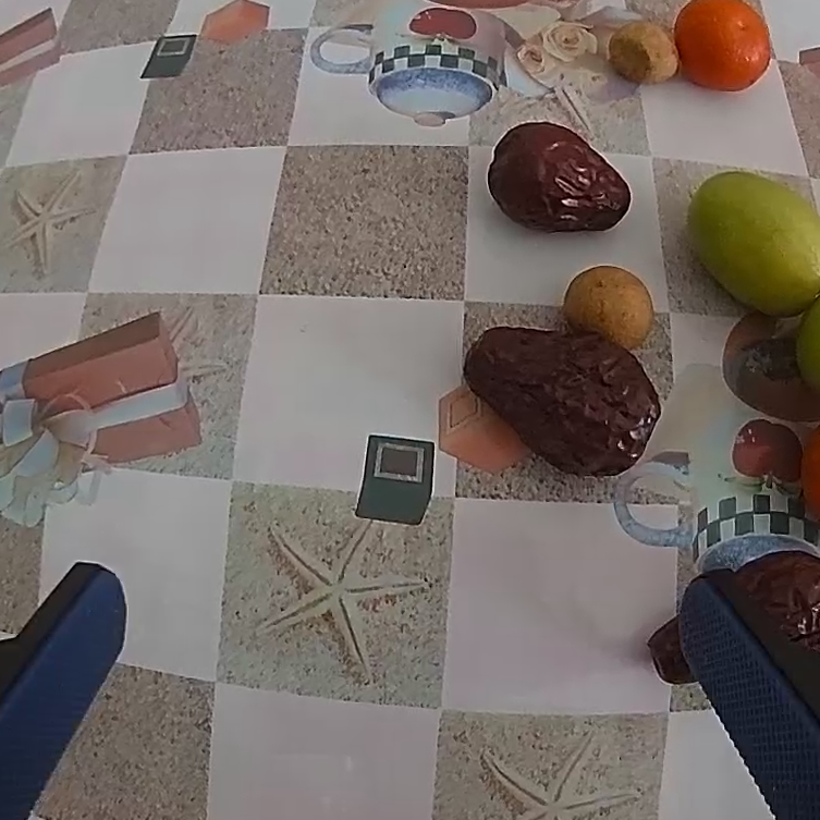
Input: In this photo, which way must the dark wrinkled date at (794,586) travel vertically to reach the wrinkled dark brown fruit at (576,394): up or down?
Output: up
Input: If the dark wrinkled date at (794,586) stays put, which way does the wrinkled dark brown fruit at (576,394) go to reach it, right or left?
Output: right
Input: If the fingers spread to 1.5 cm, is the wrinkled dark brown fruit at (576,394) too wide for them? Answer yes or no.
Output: yes
